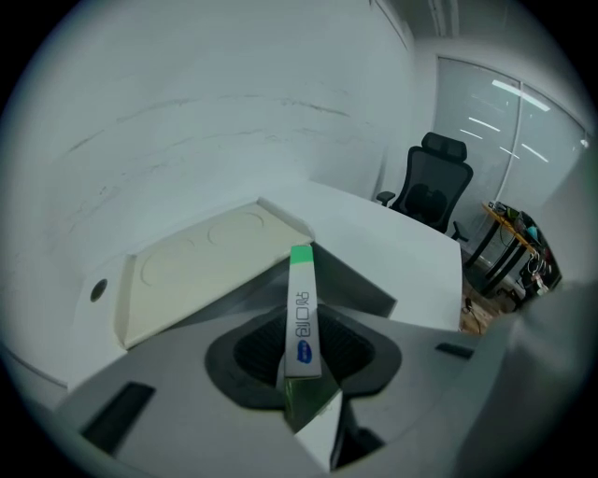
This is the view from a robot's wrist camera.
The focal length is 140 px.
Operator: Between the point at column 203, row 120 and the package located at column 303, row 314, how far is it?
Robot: about 16.8 in
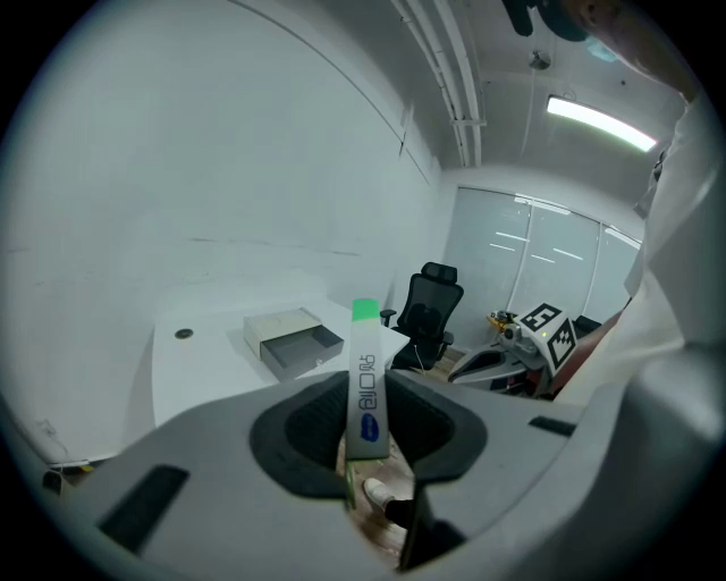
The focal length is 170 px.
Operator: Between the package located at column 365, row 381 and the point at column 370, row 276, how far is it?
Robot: about 49.3 in
